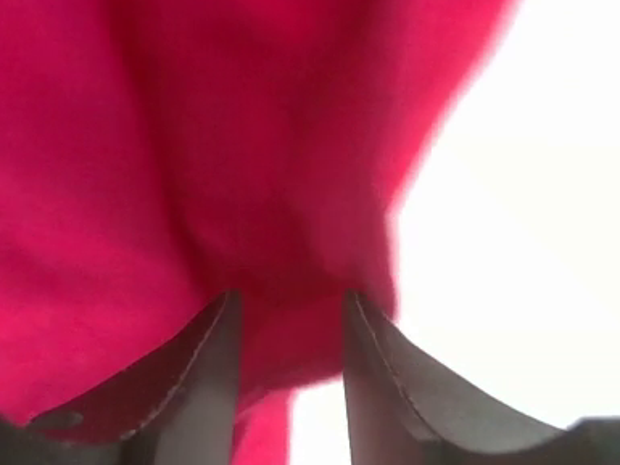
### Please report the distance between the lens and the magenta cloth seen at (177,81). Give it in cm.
roughly 15.5cm

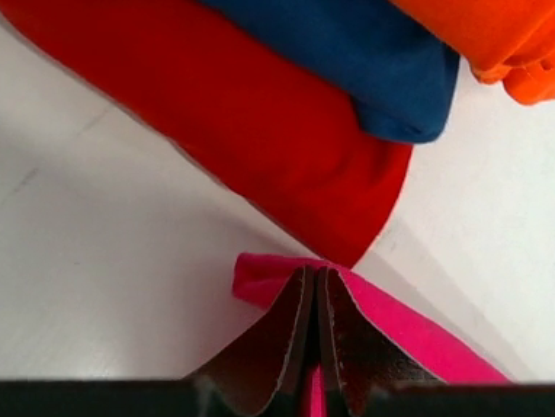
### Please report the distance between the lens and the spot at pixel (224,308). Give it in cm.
roughly 21.4cm

